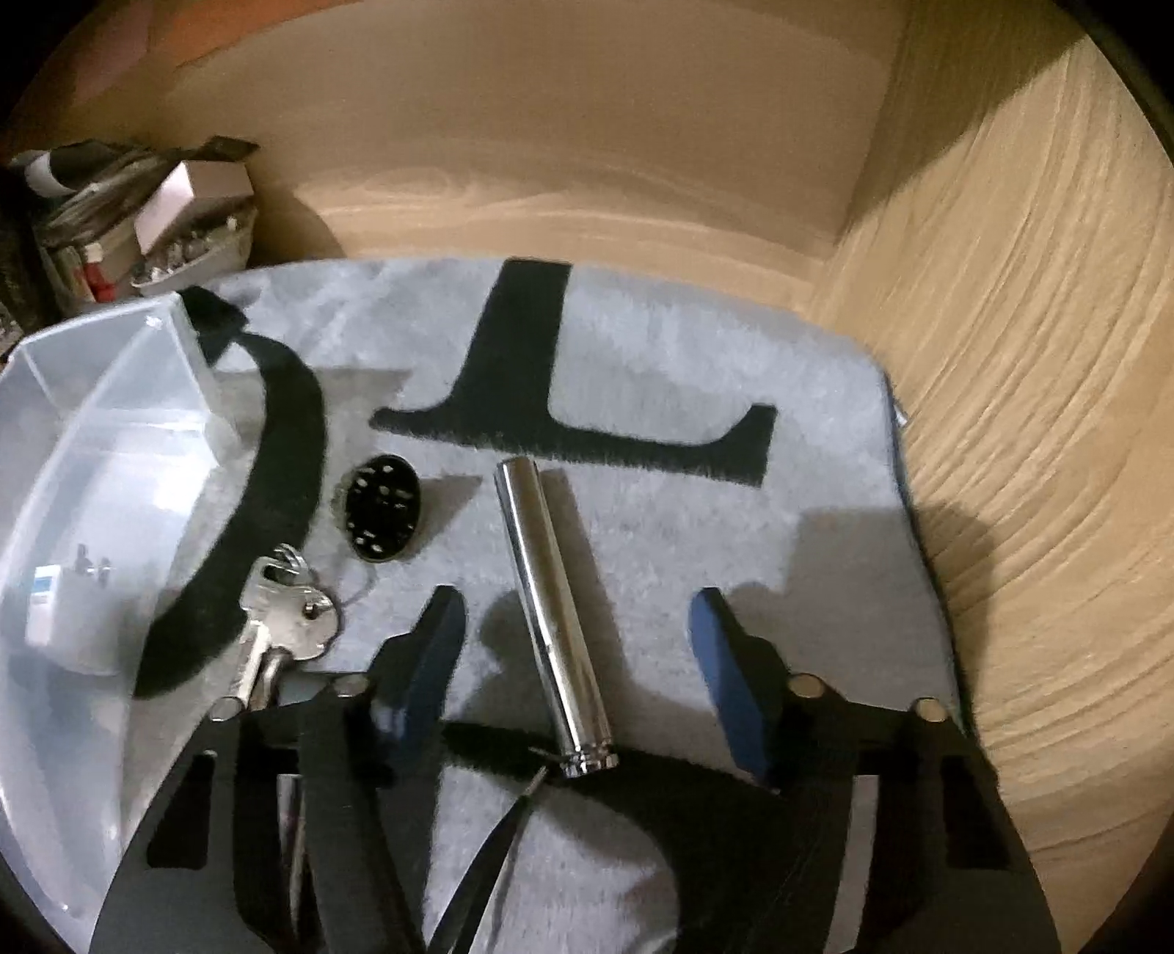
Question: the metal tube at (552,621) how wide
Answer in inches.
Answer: Roughly 0.6 in.

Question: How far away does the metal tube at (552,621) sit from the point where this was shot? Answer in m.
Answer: Roughly 0.126 m.

